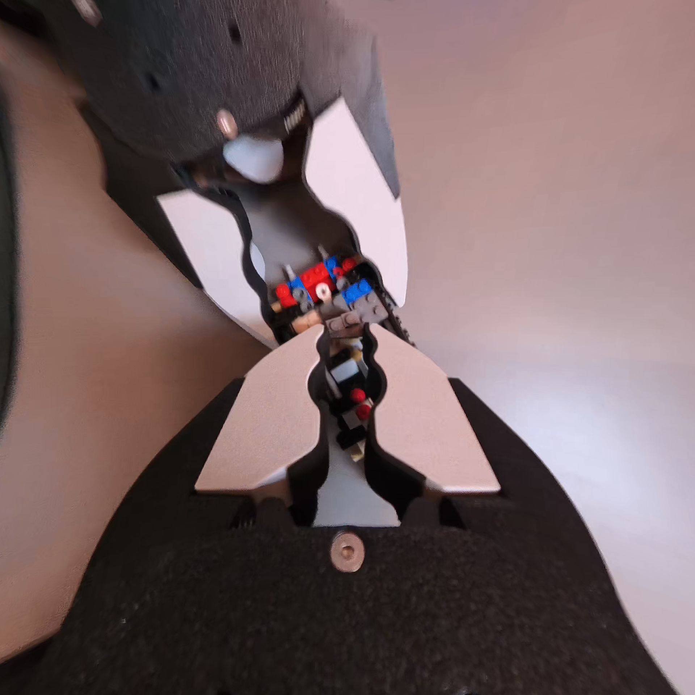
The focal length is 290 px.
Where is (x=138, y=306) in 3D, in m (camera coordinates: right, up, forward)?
(-0.139, 0.027, 0.194)

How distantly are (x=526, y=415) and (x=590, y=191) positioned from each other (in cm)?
13.5

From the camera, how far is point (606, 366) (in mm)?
163

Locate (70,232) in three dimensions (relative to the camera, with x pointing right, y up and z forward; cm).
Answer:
(-19.1, 7.9, 20.1)

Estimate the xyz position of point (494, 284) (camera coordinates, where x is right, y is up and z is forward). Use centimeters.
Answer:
(8.7, 3.7, 17.2)

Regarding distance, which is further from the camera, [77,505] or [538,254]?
[77,505]

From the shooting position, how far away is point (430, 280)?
0.176 meters

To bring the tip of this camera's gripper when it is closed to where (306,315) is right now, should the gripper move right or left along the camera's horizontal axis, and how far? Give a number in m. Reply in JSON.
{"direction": "left", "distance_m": 0.023}

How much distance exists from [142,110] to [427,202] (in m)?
0.143

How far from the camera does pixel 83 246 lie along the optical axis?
20.0cm

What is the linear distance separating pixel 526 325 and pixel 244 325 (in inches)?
6.29

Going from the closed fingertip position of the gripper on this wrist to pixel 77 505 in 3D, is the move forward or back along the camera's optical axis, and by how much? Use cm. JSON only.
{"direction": "forward", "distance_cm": 4.6}

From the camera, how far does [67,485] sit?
0.630ft

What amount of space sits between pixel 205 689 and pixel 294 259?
17.9 centimetres

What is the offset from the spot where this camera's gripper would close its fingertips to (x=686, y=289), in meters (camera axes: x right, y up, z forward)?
(0.187, 0.024, 0.017)

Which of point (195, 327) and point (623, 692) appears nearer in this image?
point (623, 692)

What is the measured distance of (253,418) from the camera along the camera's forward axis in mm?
80

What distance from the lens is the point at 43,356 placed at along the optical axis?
0.652ft

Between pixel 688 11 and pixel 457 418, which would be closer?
pixel 457 418

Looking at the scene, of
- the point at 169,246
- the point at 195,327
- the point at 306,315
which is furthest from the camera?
the point at 195,327

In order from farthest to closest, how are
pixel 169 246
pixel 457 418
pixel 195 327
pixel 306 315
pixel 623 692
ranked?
pixel 195 327, pixel 306 315, pixel 169 246, pixel 457 418, pixel 623 692

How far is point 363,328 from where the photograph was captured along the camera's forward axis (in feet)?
0.443

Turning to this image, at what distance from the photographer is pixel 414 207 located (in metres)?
0.178

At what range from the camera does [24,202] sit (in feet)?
0.674

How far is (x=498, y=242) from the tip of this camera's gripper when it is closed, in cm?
10.9

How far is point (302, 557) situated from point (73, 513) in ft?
0.768

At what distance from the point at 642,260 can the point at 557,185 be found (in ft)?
0.208
